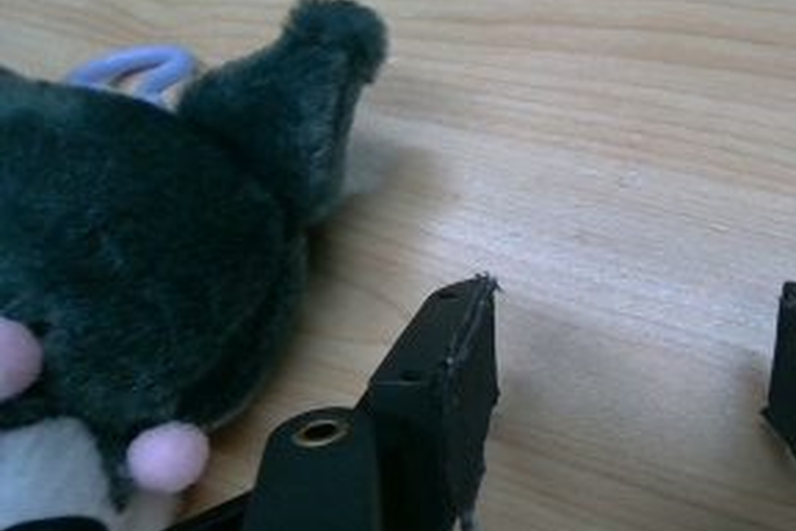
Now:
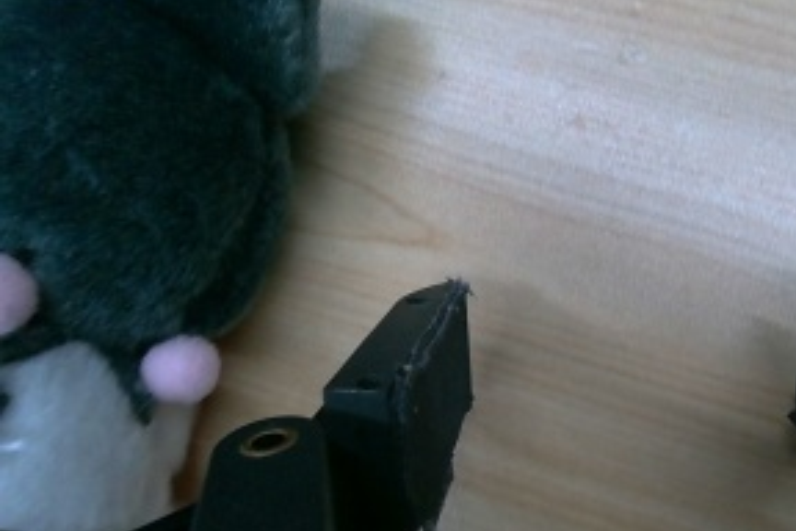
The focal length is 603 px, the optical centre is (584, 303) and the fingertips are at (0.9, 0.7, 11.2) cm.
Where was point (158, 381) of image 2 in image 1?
[142, 465]
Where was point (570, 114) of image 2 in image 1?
[573, 230]
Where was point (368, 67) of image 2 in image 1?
[389, 189]
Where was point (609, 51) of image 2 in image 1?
[610, 176]
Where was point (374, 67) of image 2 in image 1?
[394, 189]
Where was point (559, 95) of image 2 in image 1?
[564, 213]
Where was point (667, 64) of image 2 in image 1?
[664, 187]
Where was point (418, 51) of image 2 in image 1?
[436, 176]
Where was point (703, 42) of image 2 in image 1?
[697, 169]
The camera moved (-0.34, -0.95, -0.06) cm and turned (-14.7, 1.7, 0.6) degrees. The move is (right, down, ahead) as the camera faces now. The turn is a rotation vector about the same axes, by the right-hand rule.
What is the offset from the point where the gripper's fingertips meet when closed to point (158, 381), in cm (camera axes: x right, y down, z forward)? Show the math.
In image 1: (142, 465)
Lens distortion: small
Corrected for the turn = (142, 465) rotated by (14.7, -1.7, -0.6) degrees = (131, 313)
Parallax in y = 313 - 381 = -68 px
Pixels from centre = 313 - 303 = 10 px
Depth = (focal length · move down - pixels from centre · move ahead) / parallax = (603 · (-0.95) - 10 · (-0.06)) / (-68) = (-572.85 - (-0.6)) / (-68) = -572.25 / (-68) = 8.4 cm
Right of the camera = (x - centre x) · depth / focal length = (158 - 584) · 8.4 / 603 = -5.9 cm
Down from the camera = (y - centre y) · depth / focal length = (381 - 303) · 8.4 / 603 = 1.1 cm
Offset = (right, down, depth) - fingertips = (-5.9, 1.1, 8.4) - (0.9, 0.7, 11.2) = (-6.8, 0.4, -2.8) cm
Between the fingers? no
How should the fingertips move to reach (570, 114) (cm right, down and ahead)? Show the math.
In image 1: (573, 230)
Lens distortion: small
Corrected for the turn = (573, 230) rotated by (14.7, -1.7, -0.6) degrees = (552, 64)
Parallax in y = 64 - 114 = -50 px
Pixels from centre = 64 - 303 = -239 px
Depth = (focal length · move down - pixels from centre · move ahead) / parallax = (603 · (-0.95) - (-239) · (-0.06)) / (-50) = (-572.85 - 14.34) / (-50) = -587.19 / (-50) = 11.7 cm
Right of the camera = (x - centre x) · depth / focal length = (570 - 584) · 11.7 / 603 = -0.3 cm
Down from the camera = (y - centre y) · depth / focal length = (114 - 303) · 11.7 / 603 = -3.7 cm
Offset = (right, down, depth) - fingertips = (-0.3, -3.7, 11.7) - (0.9, 0.7, 11.2) = (-1.2, -4.4, 0.5) cm
Between the fingers? no
